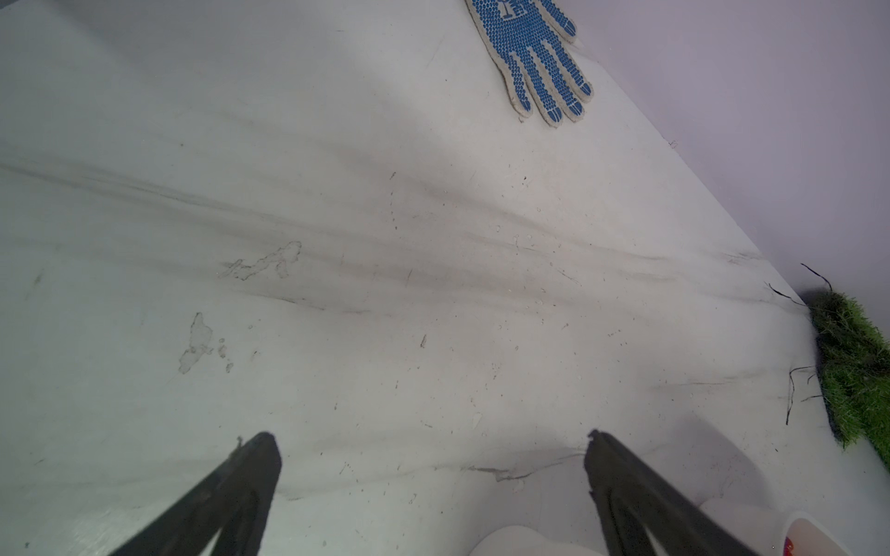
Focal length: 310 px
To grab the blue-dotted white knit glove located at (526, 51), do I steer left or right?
right
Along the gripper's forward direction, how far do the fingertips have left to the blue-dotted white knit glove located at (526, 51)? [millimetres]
326 mm
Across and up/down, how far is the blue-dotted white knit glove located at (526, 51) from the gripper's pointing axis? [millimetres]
right: 93 mm and up: 135 mm
